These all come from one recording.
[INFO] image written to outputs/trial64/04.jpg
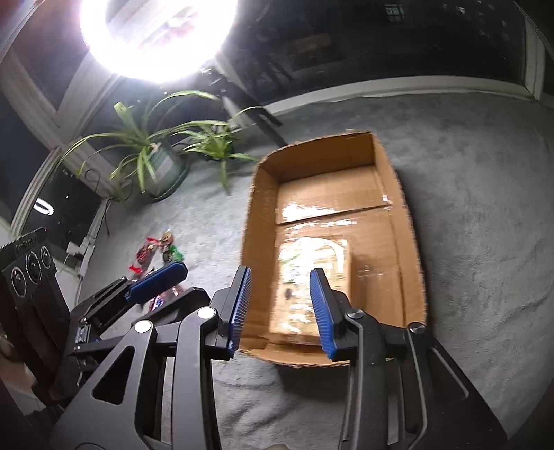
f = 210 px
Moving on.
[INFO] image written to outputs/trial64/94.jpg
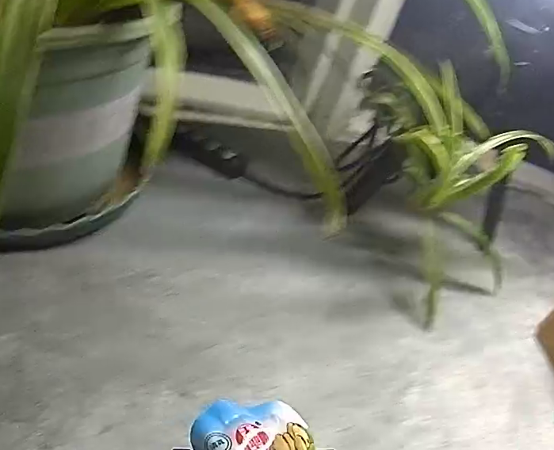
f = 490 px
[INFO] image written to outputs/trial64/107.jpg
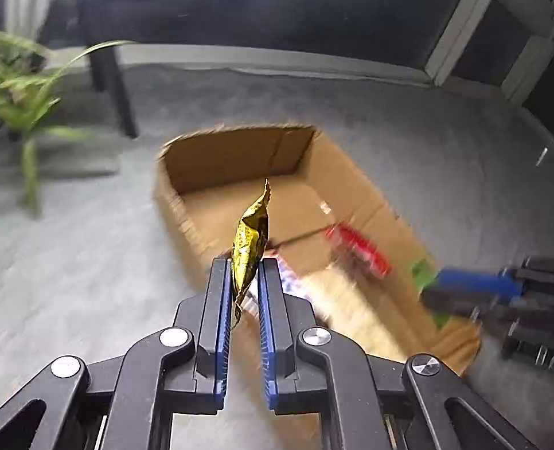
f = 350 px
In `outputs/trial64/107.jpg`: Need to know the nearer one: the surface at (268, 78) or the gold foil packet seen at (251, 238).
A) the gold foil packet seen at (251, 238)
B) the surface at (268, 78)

A

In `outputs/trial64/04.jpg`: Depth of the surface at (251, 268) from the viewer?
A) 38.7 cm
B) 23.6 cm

B

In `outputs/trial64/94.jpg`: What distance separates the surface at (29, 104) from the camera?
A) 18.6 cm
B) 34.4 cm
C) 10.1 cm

A

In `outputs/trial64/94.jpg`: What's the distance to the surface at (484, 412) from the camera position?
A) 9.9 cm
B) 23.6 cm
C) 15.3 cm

B

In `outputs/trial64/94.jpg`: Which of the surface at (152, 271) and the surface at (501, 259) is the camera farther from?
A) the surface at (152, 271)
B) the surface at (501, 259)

B

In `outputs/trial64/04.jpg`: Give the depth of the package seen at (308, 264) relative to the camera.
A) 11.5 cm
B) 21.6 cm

B

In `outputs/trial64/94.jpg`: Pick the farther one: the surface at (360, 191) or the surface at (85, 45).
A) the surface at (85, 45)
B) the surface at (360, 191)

B

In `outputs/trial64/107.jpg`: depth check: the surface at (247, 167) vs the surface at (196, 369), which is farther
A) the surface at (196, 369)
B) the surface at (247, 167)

B

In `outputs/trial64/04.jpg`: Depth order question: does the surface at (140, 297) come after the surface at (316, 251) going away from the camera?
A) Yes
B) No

B

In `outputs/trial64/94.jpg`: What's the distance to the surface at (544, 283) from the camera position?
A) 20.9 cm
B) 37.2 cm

B

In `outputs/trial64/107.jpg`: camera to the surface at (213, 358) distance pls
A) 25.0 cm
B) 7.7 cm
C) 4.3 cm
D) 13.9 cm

B

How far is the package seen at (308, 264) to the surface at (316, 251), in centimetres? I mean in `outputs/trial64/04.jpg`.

1.6 cm.

